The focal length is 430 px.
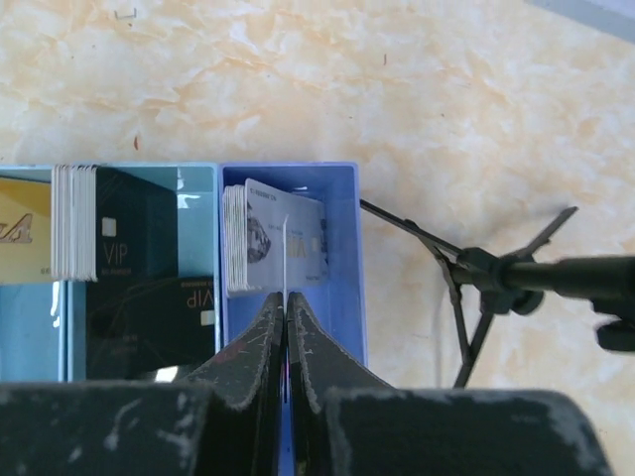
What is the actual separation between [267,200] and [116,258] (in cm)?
8.2

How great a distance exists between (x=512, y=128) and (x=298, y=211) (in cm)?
18.8

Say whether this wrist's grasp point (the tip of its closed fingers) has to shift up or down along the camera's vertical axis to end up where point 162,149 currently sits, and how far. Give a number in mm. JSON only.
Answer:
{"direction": "up", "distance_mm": 82}

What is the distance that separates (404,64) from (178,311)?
236mm

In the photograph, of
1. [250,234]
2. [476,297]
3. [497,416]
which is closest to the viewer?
[497,416]

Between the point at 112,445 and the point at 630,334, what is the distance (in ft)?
0.626

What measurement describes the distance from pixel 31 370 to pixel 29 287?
0.172 feet

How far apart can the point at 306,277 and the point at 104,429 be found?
0.768ft

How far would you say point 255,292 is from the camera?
0.222m

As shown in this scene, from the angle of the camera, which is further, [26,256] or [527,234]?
[527,234]

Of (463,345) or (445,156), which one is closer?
(463,345)

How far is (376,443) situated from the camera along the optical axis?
0.101ft

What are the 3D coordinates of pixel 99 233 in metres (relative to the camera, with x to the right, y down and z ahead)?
(-0.103, -0.002, 0.198)

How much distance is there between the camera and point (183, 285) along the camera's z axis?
0.856ft

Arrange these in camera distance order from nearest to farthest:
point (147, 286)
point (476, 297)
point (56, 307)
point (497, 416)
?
1. point (497, 416)
2. point (147, 286)
3. point (56, 307)
4. point (476, 297)

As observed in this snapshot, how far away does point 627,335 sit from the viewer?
6.53 inches

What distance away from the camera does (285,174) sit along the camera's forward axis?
0.239 meters

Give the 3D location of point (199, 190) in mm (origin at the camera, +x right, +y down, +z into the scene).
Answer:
(-78, -31, 279)

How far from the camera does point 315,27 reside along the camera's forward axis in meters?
0.310

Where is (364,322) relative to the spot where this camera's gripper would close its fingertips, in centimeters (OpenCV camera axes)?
(3.6, 2.4, 8.1)

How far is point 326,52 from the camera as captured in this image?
0.310 metres

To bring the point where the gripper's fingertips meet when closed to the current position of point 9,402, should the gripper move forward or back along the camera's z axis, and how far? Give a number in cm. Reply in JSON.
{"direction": "back", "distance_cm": 11.7}

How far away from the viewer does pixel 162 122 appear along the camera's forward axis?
0.288 metres

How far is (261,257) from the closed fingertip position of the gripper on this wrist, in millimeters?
77

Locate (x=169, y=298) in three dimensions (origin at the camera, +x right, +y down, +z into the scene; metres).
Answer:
(-0.089, 0.037, 0.253)

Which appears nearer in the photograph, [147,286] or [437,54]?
[147,286]

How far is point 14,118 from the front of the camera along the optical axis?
27.2 cm
